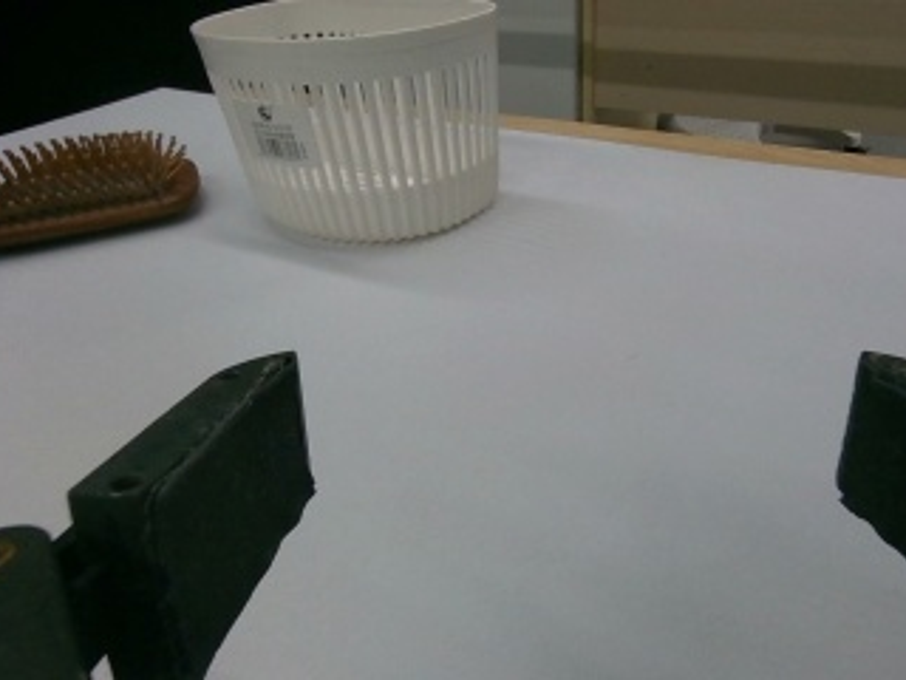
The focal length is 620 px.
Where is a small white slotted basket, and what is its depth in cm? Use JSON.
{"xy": [352, 83], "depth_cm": 26.7}
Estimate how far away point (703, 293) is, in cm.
26.8
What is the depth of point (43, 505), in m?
0.191
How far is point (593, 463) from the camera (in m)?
0.193
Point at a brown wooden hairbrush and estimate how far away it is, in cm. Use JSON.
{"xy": [58, 191], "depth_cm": 34.9}
